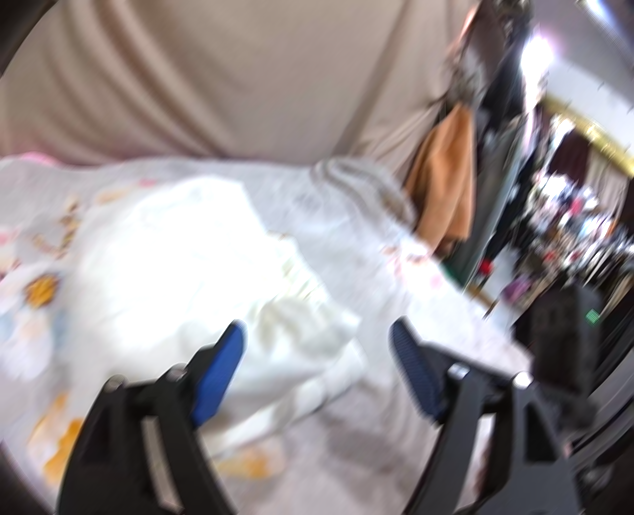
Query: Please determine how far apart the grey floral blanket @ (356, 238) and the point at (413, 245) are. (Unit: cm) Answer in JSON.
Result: {"estimate_cm": 22.3}
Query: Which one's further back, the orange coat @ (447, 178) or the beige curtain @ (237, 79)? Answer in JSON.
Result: {"estimate": "orange coat"}
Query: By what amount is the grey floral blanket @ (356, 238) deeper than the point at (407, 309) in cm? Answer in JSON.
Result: {"estimate_cm": 11.5}
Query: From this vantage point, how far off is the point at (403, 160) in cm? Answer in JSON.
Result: {"estimate_cm": 74.1}
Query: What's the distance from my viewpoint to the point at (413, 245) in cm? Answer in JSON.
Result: {"estimate_cm": 68.3}
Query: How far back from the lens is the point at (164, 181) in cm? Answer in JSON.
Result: {"estimate_cm": 41.6}
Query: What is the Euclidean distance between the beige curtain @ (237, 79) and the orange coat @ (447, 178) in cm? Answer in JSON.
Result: {"estimate_cm": 68.2}
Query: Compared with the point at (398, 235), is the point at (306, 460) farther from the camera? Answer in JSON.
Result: {"estimate": false}
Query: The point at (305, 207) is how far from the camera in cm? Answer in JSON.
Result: {"estimate_cm": 57.3}
